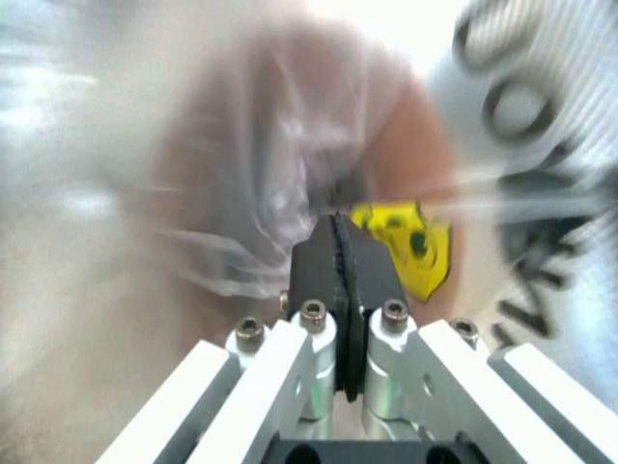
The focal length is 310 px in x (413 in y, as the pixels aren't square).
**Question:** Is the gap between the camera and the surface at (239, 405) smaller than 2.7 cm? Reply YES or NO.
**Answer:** NO

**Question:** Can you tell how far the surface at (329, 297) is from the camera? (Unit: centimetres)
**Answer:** 9.5 cm.

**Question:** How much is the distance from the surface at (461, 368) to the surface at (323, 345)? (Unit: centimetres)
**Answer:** It comes to 3.4 cm.

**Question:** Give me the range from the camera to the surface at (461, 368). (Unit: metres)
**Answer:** The camera is 0.065 m from the surface at (461, 368).

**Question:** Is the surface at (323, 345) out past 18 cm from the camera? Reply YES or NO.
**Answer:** NO

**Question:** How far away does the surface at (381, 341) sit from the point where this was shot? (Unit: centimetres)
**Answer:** The depth is 8.5 cm.

